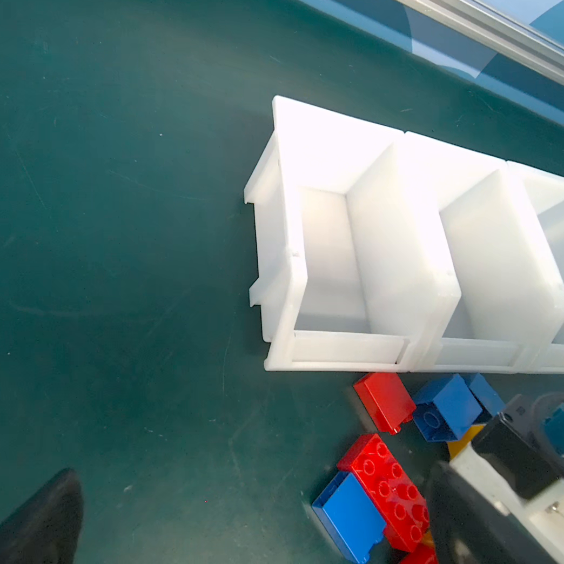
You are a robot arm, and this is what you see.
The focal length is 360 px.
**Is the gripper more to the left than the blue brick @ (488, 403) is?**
yes

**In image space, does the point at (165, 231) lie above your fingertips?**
yes

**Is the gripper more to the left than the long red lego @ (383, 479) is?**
yes

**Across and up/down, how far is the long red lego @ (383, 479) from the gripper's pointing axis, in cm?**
right by 9.0, then down by 14.0

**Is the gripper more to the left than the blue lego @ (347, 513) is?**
yes

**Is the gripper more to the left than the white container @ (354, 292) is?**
yes

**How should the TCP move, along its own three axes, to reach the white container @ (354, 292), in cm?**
right by 9.2, then down by 7.4, then forward by 21.0

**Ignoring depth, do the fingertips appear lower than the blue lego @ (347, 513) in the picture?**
no

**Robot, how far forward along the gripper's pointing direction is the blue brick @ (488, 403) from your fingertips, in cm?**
14.4

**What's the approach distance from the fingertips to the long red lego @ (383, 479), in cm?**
9.5

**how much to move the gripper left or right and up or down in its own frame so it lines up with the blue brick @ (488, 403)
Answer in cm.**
right by 18.6, then down by 12.9

